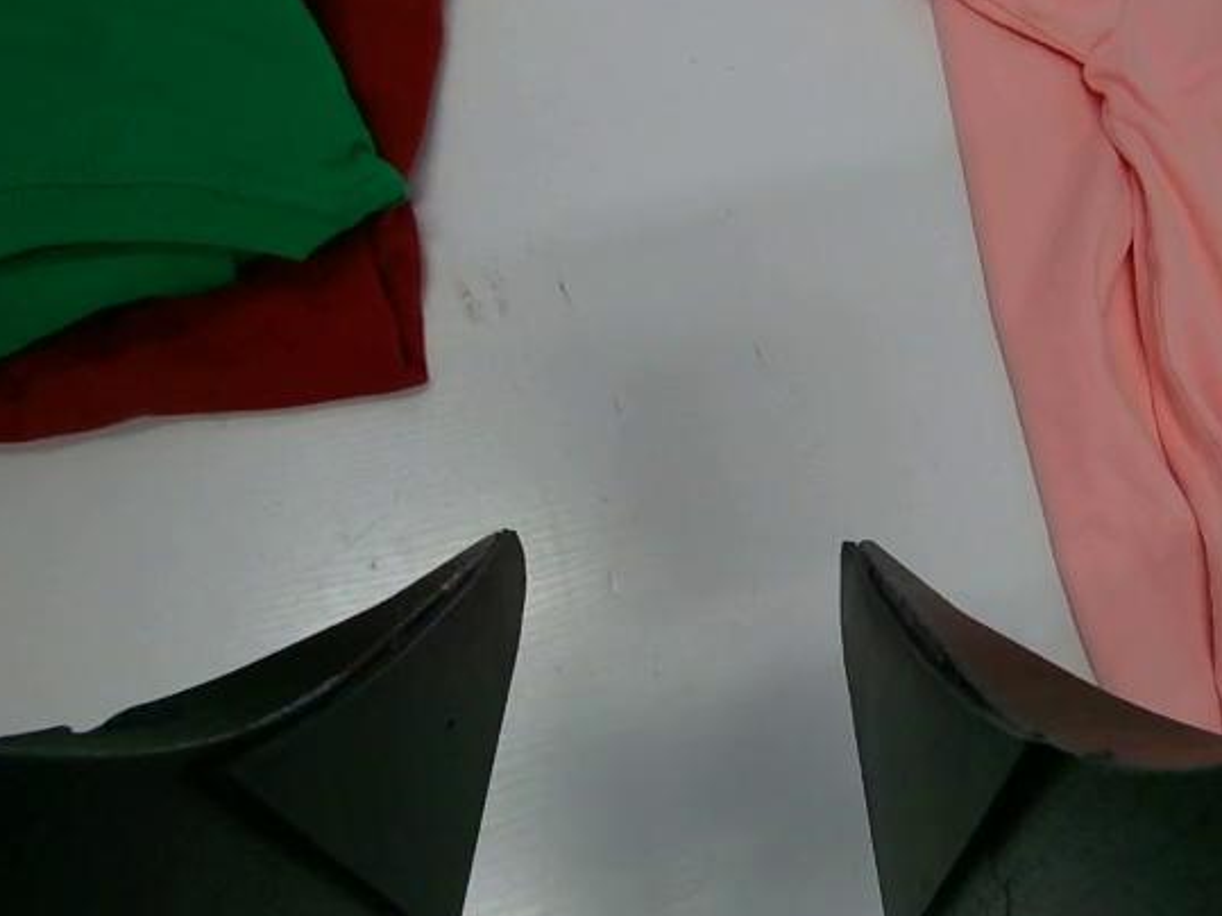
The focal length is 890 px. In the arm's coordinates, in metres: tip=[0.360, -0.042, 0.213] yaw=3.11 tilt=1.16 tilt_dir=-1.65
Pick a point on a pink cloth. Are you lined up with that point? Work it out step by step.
Pink cloth: at (1121, 57)
Spot straight below the gripper: (634, 634)
Offset right in the picture ~ 0.221 m
Offset up in the picture ~ 0.274 m
Picture right, in the arm's axes = (cos(yaw), sin(yaw)) = (cos(3.11), sin(3.11)) = (-1.000, 0.032)
Picture up, in the arm's axes = (-sin(yaw), cos(yaw)) = (-0.032, -1.000)
Move = offset right * picture right + offset up * picture up = 0.221 * (-1.000, 0.032) + 0.274 * (-0.032, -1.000) = (-0.230, -0.267) m
New position = tip + move = (0.360, -0.042) + (-0.230, -0.267) = (0.130, -0.309) m
Length of the move = sqrt((-0.230)**2 + (-0.267)**2) = 0.352 m
Lined up (within 0.02 m)? 0.352 >= 0.02, so no
